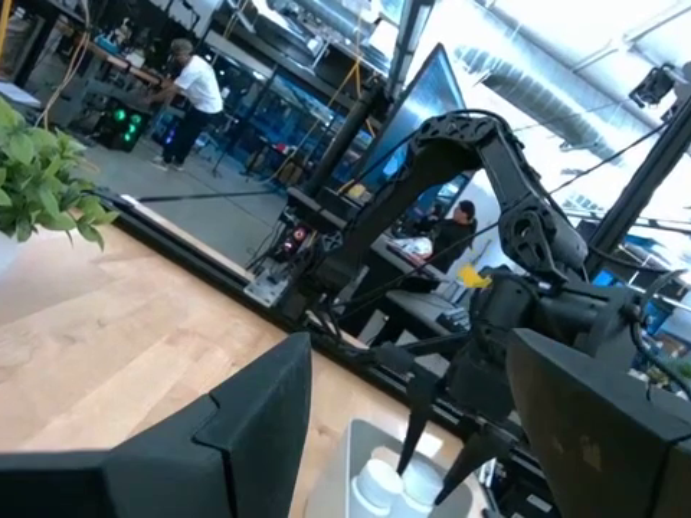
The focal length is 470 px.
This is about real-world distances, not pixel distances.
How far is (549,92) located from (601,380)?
4637 millimetres

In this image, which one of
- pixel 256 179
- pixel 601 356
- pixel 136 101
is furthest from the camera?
pixel 256 179

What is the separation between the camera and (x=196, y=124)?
4.417 m

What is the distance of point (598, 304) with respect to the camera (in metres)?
0.346

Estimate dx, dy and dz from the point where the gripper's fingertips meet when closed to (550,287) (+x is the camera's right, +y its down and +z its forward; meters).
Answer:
(0.161, 0.004, 0.282)

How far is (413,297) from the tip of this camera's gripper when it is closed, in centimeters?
133.8

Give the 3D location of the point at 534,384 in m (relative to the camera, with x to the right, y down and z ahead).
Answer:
(0.037, 0.025, 0.089)

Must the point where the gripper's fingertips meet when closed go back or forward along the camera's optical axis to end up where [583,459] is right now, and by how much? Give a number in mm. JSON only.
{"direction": "back", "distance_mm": 36}

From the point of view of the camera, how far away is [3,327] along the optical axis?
39.8 cm

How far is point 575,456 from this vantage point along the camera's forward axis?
7.6cm

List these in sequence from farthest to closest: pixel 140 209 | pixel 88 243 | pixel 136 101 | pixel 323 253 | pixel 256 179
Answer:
1. pixel 256 179
2. pixel 136 101
3. pixel 140 209
4. pixel 323 253
5. pixel 88 243

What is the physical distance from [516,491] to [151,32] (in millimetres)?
4530

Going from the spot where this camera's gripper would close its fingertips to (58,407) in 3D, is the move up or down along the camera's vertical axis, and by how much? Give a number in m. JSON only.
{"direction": "down", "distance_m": 0.092}

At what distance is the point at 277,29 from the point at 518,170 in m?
4.786

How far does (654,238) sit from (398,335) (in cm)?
399.1

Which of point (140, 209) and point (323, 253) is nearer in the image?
point (323, 253)

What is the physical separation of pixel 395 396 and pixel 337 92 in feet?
14.120

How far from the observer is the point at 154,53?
163.94 inches

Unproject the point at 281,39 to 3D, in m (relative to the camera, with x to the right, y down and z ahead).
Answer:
(-0.634, -2.180, 4.665)

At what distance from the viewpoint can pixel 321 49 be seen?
15.236ft

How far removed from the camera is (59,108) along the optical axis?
12.128 ft

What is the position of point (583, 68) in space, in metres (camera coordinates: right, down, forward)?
(2.011, -1.609, 3.846)

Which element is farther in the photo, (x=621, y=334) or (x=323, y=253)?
(x=323, y=253)

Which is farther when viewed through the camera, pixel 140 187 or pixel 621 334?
pixel 140 187

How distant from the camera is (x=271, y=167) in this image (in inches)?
186.62

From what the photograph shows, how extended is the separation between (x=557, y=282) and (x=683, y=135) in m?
0.484

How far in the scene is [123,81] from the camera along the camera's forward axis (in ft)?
13.076
